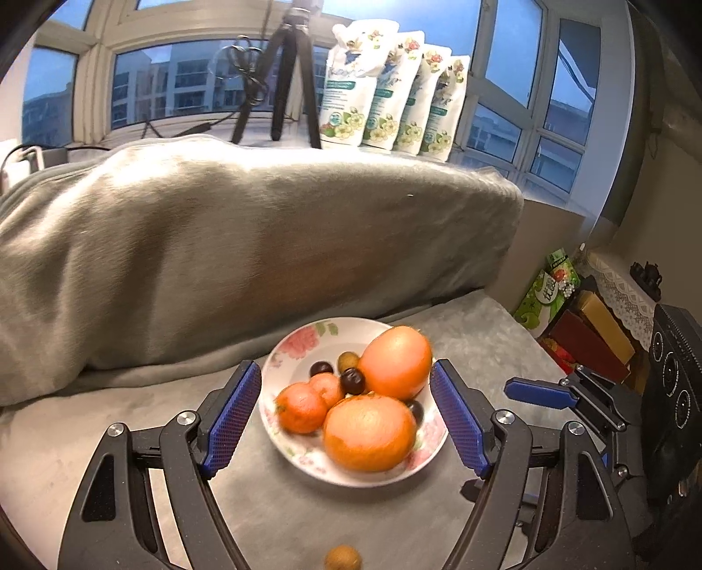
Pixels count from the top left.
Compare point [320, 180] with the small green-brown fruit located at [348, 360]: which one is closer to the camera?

Point [320, 180]

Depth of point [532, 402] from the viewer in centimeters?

Approx. 15.0 cm

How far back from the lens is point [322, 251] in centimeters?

Approx. 23.6 cm

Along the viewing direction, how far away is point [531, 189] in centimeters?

Approx. 150.2 cm

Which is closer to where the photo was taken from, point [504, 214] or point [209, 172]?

Point [209, 172]

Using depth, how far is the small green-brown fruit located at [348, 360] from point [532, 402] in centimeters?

Approx. 17.4 cm

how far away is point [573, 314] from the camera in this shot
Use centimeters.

Approx. 56.1 cm

